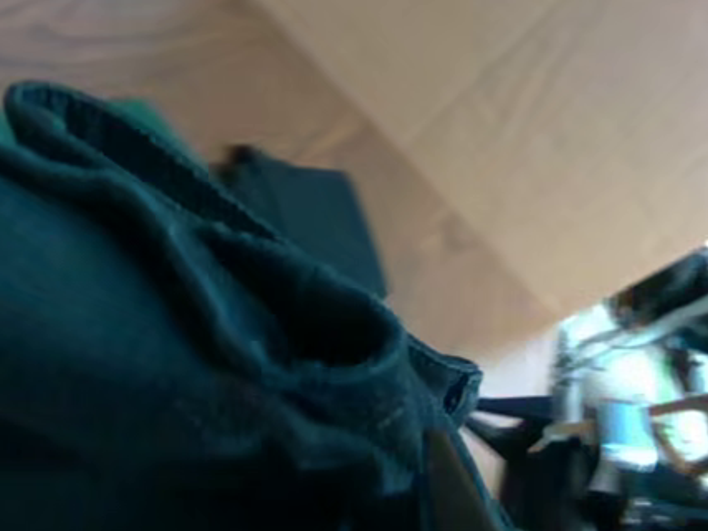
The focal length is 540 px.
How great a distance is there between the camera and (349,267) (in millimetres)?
569

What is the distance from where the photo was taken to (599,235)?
83.5 cm

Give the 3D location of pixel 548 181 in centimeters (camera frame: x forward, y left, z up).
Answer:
(81.3, -29.8, 12.9)

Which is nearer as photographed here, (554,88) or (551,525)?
(551,525)

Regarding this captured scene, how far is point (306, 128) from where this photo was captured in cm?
71.8

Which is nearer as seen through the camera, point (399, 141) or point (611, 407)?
point (611, 407)

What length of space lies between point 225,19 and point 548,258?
60.8 centimetres

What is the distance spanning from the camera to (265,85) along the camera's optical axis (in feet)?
2.33

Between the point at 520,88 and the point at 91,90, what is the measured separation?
54.7 cm

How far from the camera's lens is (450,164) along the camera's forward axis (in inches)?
33.13

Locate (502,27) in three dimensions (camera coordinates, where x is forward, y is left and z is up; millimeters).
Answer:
(721, -201, 323)

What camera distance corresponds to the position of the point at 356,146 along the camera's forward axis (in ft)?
2.55

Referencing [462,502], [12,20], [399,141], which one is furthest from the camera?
[399,141]

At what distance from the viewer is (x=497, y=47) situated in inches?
28.96

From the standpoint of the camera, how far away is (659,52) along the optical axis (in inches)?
26.70

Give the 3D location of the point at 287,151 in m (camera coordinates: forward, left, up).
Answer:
(0.664, 0.082, 0.140)

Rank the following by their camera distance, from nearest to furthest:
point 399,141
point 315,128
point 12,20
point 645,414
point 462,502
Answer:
point 462,502
point 645,414
point 12,20
point 315,128
point 399,141

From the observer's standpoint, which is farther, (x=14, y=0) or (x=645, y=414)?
(x=14, y=0)

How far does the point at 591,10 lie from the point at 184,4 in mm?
519

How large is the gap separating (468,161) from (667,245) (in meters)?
0.34

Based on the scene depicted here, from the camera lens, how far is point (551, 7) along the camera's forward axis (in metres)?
0.69

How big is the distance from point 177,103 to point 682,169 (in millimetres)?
680

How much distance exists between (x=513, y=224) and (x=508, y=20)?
1.001ft
